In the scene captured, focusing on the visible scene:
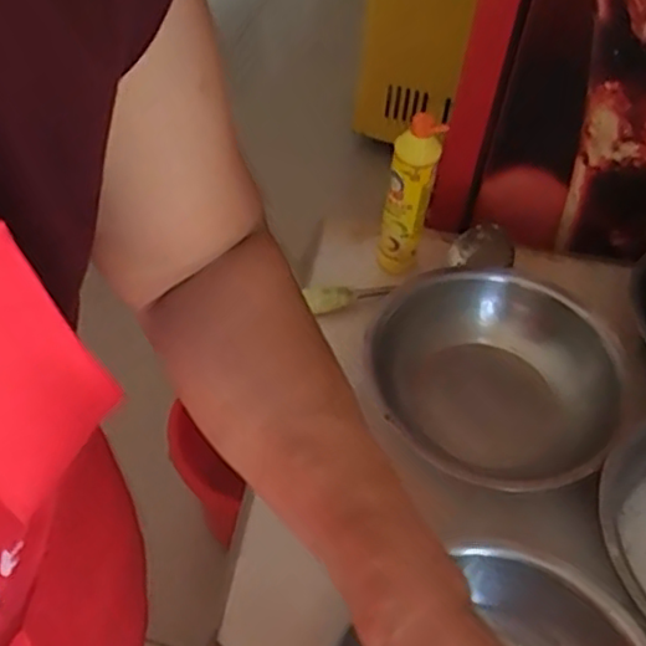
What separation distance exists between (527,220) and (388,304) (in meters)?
0.282

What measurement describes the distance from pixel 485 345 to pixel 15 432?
32.40 inches

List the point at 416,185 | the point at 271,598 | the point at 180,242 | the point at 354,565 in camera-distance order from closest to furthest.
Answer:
1. the point at 354,565
2. the point at 180,242
3. the point at 271,598
4. the point at 416,185

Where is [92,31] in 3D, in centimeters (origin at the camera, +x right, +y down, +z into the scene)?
(-6.2, -7.8, 21.0)

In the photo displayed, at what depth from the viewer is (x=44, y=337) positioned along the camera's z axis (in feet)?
0.714

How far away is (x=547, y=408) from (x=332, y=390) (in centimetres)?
66.8

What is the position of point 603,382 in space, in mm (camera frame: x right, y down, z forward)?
(334, 70, 921)

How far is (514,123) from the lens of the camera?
1.136m

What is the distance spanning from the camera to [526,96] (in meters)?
1.093

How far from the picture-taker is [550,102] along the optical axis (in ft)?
3.463

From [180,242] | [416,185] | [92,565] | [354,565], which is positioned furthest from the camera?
[416,185]

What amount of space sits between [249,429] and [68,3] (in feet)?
0.635

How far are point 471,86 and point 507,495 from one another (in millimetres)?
567

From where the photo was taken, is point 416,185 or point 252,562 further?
point 416,185

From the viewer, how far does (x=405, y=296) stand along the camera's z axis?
1.060 m

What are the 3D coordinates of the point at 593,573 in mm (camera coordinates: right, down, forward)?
(259, 240, 742)

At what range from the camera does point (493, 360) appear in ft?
3.273

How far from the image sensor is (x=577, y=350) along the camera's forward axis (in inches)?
37.51

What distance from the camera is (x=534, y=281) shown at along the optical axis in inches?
40.53

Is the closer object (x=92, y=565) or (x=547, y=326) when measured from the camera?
(x=92, y=565)

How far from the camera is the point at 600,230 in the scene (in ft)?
3.668
